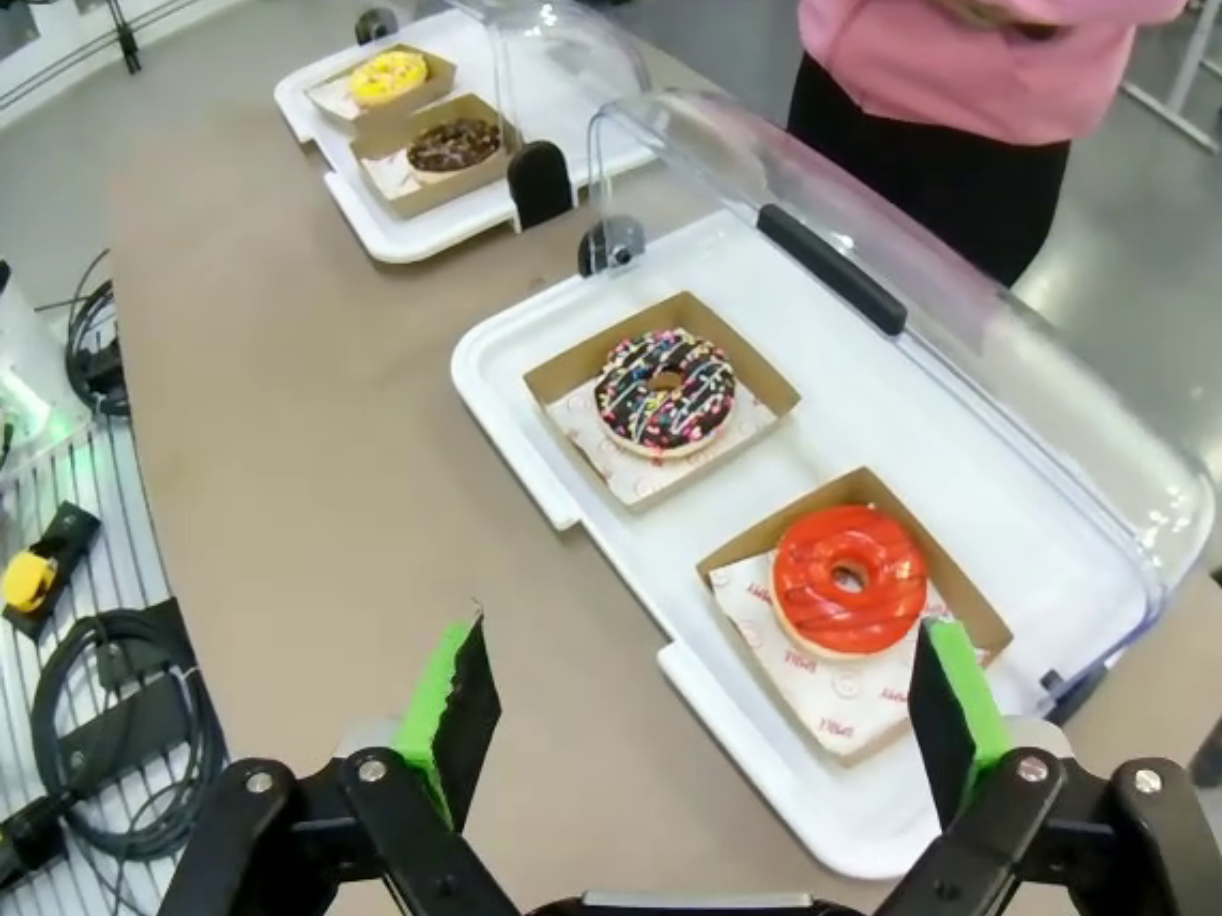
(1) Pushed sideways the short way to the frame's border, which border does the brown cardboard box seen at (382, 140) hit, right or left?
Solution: left
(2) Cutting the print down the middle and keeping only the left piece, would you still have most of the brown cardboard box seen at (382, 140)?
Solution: yes
